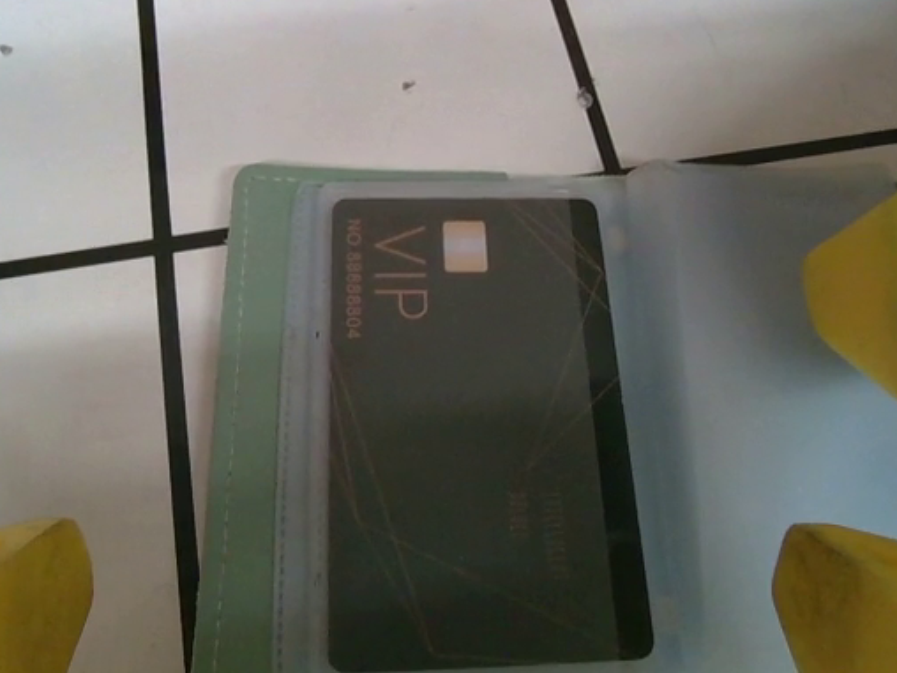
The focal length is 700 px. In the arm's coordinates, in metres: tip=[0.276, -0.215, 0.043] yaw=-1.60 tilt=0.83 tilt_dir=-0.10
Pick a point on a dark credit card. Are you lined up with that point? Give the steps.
Dark credit card: pixel (486, 537)
Going straight down, the gripper lands at: (417, 561)
Error right in the image ≈ 0.013 m
Error up in the image ≈ 0.003 m
Image right, in the arm's axes = (cos(yaw), sin(yaw)) = (cos(-1.60), sin(-1.60)) = (-0.029, -1.000)
Image up, in the arm's axes = (-sin(yaw), cos(yaw)) = (1.000, -0.029)
Move = error right × image right + error up × image up = 0.013 × (-0.029, -1.000) + 0.003 × (1.000, -0.029) = (0.003, -0.013) m
New position = tip + move = (0.276, -0.215) + (0.003, -0.013) = (0.279, -0.228) m
Distance to move = √(0.003² + (-0.013)²) = 0.013 m
Lined up (within 0.02 m)? 0.013 < 0.02, so yes
